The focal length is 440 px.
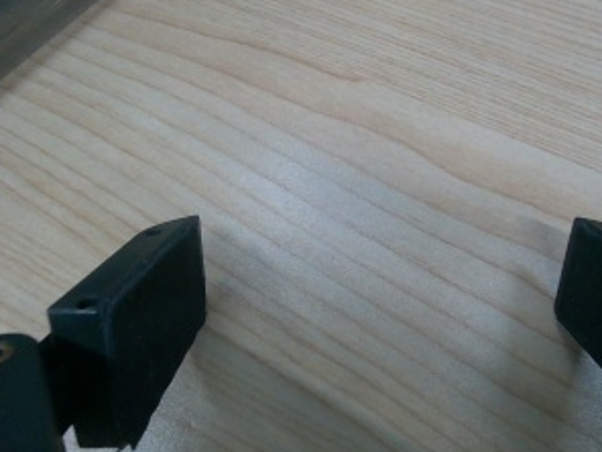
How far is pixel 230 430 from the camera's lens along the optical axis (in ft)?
0.30

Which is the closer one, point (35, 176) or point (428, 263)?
point (428, 263)

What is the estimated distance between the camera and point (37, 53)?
0.15 meters

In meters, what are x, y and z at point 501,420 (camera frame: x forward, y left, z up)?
(0.087, -0.041, -0.040)

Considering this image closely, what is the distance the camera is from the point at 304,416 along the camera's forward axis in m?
0.09

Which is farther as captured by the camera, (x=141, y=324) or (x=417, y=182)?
(x=417, y=182)

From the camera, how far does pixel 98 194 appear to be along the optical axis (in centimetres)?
12.2

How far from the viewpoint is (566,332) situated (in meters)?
0.09

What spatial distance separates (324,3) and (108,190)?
94 mm

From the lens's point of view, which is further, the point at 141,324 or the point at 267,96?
the point at 267,96

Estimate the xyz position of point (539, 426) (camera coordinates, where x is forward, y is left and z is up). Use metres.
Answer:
(0.086, -0.049, -0.041)

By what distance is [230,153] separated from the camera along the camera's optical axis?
0.12 metres

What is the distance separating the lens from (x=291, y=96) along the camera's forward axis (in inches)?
5.20

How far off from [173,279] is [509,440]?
0.238 feet

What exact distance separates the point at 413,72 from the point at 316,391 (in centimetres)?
9.6

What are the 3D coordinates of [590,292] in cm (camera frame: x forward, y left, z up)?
(7.6, -5.3, -1.2)

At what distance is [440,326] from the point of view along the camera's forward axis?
0.10 m

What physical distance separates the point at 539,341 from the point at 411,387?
3.1 centimetres

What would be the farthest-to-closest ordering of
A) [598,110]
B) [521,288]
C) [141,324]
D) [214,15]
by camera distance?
[214,15], [598,110], [521,288], [141,324]

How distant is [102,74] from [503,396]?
0.470ft

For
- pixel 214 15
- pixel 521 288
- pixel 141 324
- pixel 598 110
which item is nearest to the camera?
pixel 141 324

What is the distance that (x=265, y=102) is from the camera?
13.2 centimetres

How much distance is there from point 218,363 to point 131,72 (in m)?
0.10
